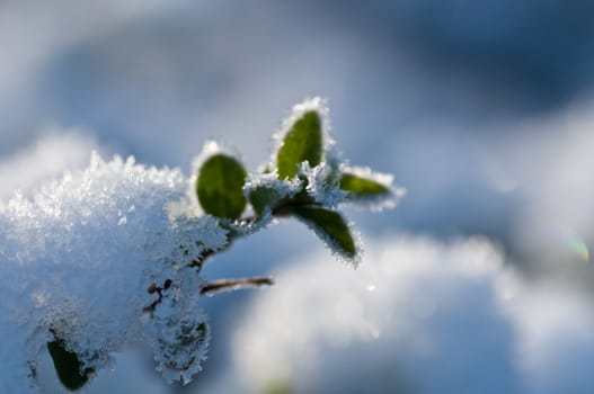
From the viewpoint of this photo, the cluster of leaf located at [291, 186] is 18 cm away.
The real width of the frosted leaf located at [299, 115] is roughly 1 cm.
The Euclidean distance from the frosted leaf located at [299, 115] to the thin twig located at [235, 285] measures 3 cm.
At full length, the cluster of leaf located at [291, 186] measures close to 3 cm.
